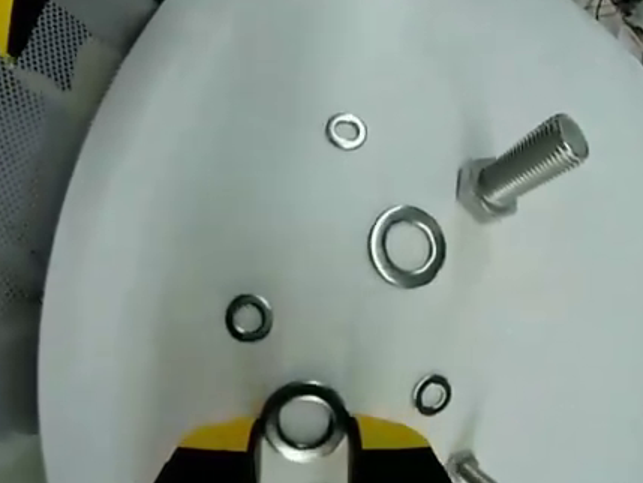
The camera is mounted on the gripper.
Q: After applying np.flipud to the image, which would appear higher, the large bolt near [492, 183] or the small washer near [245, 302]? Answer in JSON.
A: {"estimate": "the small washer"}
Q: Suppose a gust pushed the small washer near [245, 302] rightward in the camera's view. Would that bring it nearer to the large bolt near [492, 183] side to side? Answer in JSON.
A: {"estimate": "yes"}
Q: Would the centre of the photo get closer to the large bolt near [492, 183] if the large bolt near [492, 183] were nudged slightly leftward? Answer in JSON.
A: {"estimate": "yes"}
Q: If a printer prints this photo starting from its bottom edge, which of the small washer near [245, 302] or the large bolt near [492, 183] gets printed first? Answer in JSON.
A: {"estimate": "the small washer"}
